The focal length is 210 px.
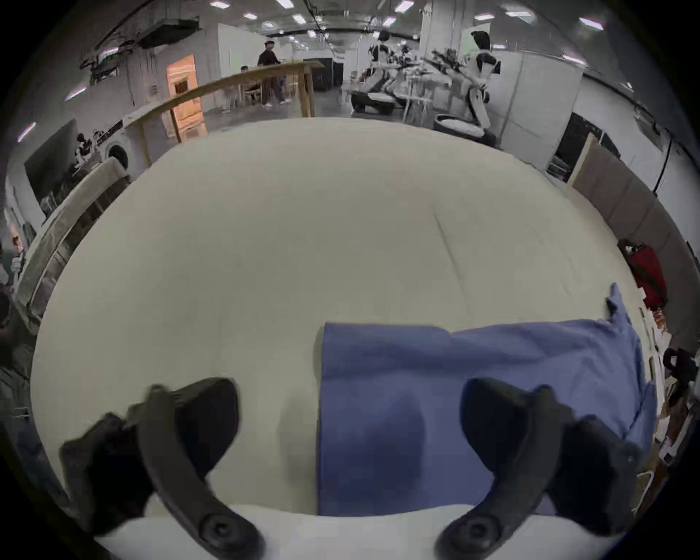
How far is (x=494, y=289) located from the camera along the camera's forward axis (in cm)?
18.3

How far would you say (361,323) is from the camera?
158mm

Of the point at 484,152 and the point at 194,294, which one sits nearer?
the point at 194,294

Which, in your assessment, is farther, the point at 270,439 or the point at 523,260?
the point at 523,260

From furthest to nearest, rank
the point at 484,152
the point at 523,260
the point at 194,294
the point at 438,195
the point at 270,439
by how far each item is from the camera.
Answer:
1. the point at 484,152
2. the point at 438,195
3. the point at 523,260
4. the point at 194,294
5. the point at 270,439

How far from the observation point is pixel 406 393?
0.125 meters

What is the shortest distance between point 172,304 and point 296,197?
0.202m

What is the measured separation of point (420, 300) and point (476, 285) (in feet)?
0.225

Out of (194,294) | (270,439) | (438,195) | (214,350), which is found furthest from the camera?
(438,195)

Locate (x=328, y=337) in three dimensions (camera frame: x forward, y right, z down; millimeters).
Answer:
(149, -16, 42)

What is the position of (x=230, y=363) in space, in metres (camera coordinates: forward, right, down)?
(0.132, -0.090, 0.062)

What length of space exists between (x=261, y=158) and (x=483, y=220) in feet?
1.402

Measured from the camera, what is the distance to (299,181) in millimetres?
289

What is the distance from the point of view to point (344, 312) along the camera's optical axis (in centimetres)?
16.3

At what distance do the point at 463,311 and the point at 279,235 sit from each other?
200mm

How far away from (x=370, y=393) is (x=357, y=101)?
11.839 feet

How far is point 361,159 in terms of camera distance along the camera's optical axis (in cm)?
35.2

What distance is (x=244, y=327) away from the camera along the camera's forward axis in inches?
5.90

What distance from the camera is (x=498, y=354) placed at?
5.56 inches

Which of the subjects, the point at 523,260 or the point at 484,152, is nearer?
the point at 523,260

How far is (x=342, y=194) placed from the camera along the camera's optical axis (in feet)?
0.879

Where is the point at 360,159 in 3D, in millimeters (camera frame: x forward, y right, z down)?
(350, 18, -229)

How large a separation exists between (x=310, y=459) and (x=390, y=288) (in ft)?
0.479
